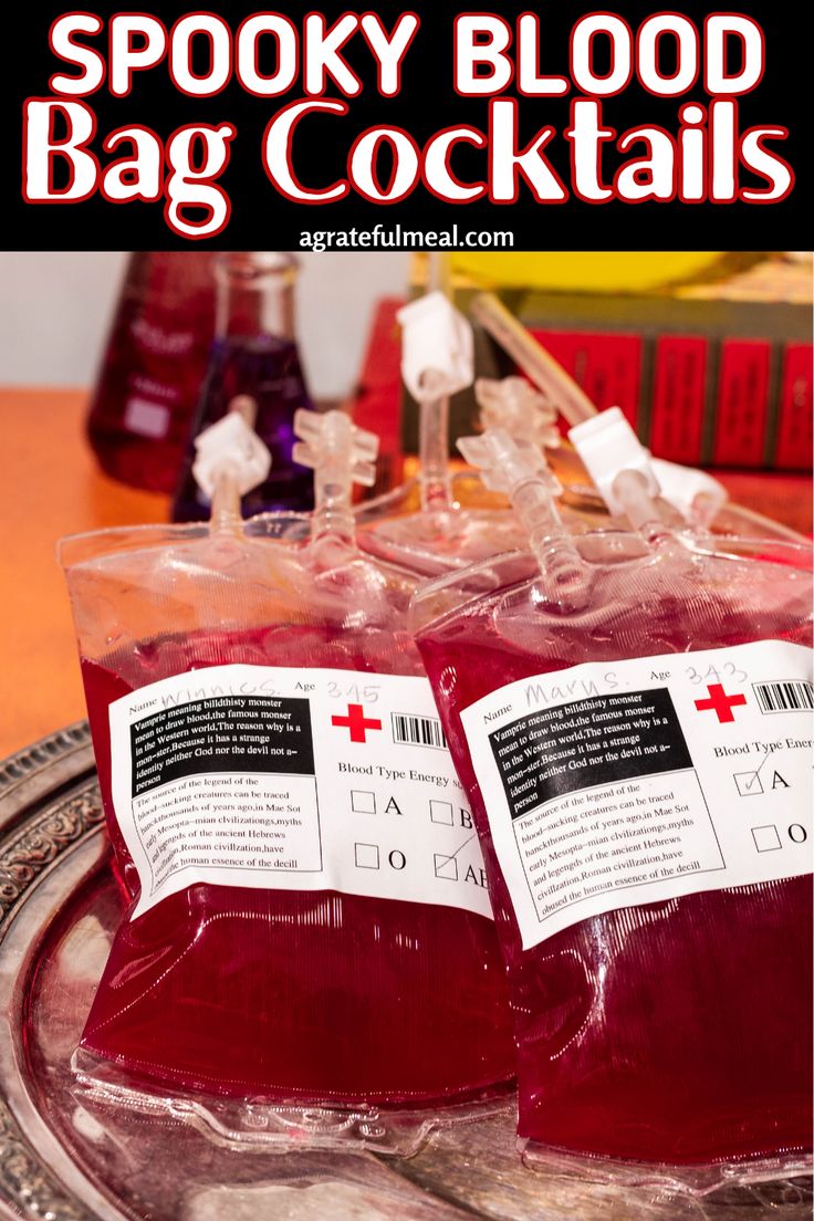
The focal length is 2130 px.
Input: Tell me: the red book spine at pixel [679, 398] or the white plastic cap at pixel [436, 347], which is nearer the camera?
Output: the white plastic cap
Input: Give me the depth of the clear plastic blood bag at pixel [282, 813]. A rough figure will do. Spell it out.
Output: four hundred sixty-seven millimetres
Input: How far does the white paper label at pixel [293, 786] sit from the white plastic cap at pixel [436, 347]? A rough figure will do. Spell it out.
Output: one hundred ninety-two millimetres
